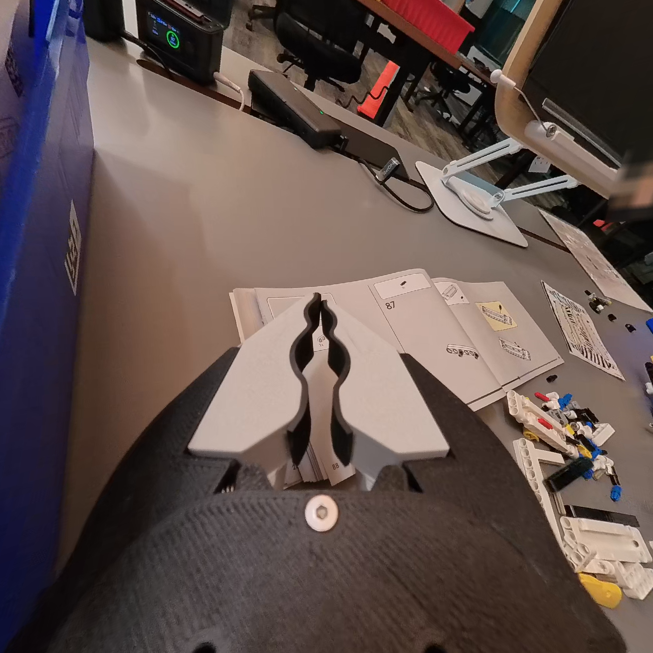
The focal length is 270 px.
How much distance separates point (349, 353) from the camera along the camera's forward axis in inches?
3.75

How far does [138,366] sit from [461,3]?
2.715 meters

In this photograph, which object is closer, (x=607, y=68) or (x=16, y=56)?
(x=16, y=56)

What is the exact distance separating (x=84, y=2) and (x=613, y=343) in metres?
0.787

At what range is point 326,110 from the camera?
0.446m

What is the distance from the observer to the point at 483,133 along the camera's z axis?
177.10 inches

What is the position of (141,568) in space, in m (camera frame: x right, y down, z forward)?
(-0.029, 0.038, 0.043)

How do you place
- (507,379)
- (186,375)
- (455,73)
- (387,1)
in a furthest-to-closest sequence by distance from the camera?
(455,73), (387,1), (507,379), (186,375)

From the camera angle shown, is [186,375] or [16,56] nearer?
[16,56]

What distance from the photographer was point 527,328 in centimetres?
34.5

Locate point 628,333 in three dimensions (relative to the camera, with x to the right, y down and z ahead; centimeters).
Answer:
(55.0, 1.2, 49.9)

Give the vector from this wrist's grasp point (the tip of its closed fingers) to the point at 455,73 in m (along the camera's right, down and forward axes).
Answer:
(1.757, -3.418, 3.567)

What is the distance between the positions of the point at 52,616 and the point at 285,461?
0.044 m

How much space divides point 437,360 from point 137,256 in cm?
21.9

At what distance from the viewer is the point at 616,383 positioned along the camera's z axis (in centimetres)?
37.2

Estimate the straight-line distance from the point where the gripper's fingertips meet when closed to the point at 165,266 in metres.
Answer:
0.112

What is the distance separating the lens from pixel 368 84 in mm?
3322

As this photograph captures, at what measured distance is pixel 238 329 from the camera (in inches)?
7.00

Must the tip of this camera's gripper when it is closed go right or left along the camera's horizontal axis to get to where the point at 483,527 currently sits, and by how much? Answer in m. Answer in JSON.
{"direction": "right", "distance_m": 0.028}

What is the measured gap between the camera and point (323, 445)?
15.3 centimetres

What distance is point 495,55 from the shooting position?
14.929 feet

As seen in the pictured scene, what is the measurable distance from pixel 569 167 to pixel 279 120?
38.4cm

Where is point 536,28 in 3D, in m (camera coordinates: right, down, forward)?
(0.203, -0.288, 0.264)

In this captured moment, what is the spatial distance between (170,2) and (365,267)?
326 mm

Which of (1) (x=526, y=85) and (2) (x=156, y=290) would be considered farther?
(1) (x=526, y=85)

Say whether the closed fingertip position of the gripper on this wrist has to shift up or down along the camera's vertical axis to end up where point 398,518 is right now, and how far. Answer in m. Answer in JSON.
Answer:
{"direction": "down", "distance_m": 0.049}

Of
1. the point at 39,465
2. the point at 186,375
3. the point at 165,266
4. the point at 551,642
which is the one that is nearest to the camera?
the point at 551,642
